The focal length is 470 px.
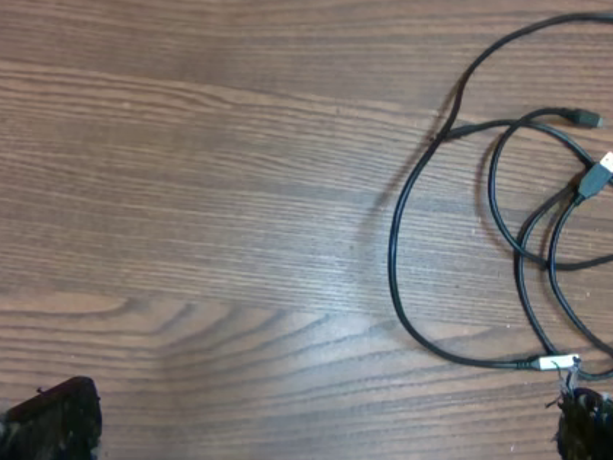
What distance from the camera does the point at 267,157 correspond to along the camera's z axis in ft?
1.15

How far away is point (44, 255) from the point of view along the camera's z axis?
1.071 ft

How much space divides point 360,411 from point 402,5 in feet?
1.04

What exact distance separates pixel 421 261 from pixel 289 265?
0.313ft

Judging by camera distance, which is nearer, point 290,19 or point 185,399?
point 185,399

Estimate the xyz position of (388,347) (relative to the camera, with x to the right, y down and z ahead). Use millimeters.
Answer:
(57, 81, 324)

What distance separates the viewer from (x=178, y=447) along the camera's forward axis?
0.30 meters

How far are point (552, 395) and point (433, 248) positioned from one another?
13.4cm

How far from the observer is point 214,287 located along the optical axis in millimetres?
327

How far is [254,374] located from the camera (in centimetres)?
31.6

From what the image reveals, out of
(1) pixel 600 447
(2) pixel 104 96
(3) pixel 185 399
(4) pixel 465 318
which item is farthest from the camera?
(2) pixel 104 96

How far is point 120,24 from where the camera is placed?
0.37m

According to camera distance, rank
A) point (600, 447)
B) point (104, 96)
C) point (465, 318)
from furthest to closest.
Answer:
point (104, 96), point (465, 318), point (600, 447)

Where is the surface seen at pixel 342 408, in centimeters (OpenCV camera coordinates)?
(2.5, 12.0, 31.4)

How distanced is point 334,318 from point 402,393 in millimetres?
70

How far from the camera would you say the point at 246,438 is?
1.007 ft

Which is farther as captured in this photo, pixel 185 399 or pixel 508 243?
pixel 508 243

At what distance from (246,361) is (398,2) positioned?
304 mm

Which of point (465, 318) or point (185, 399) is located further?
point (465, 318)

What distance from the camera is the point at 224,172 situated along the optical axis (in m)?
0.34

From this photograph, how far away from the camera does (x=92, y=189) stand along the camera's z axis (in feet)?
1.11

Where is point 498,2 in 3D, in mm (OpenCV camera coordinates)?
(161, -191, 389)

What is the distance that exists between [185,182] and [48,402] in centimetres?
27.1
